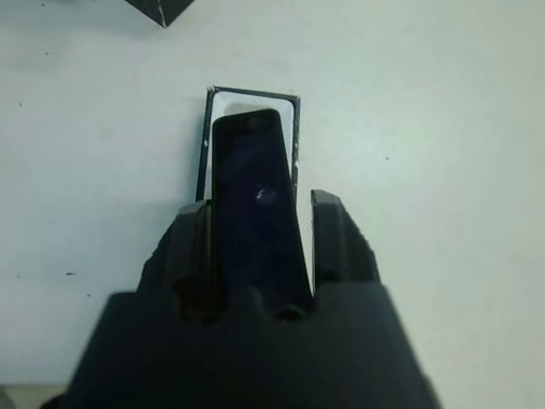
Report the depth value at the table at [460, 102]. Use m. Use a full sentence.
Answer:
The estimated depth of the table at [460, 102] from the camera is 0.212 m.
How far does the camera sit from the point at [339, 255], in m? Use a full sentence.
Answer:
The point at [339, 255] sits 0.082 m from the camera.
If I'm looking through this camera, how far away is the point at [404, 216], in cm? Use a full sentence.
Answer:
From where the picture was taken, the point at [404, 216] is about 18.9 cm away.
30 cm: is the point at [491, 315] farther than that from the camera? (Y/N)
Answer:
N.
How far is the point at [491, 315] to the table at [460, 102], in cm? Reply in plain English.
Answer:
Straight-line distance, the point at [491, 315] to the table at [460, 102]: 13.1 cm.
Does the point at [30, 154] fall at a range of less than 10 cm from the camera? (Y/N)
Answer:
N.
